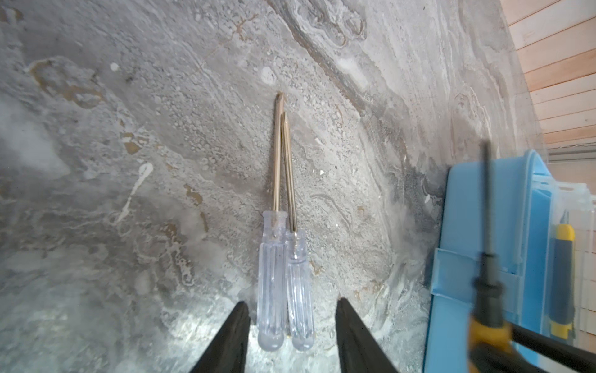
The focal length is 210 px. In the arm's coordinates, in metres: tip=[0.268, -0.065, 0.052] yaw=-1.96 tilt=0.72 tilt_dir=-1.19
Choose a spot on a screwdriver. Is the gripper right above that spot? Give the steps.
Screwdriver: at (272, 305)
Where the gripper would land: (253, 280)
Error right in the image ~ 0.012 m
Error up in the image ~ -0.017 m
Image right, in the arm's axes = (cos(yaw), sin(yaw)) = (cos(-1.96), sin(-1.96)) = (-0.379, -0.925)
Image up, in the arm's axes = (-sin(yaw), cos(yaw)) = (0.925, -0.379)
Move = error right * image right + error up * image up = 0.012 * (-0.379, -0.925) + (-0.017) * (0.925, -0.379) = (-0.020, -0.005) m
Target = tip + move = (0.268, -0.065) + (-0.020, -0.005) = (0.248, -0.070) m
Distance to move = sqrt((-0.020)**2 + (-0.005)**2) = 0.021 m
Lined up (within 0.02 m)? 0.021 >= 0.02, so no
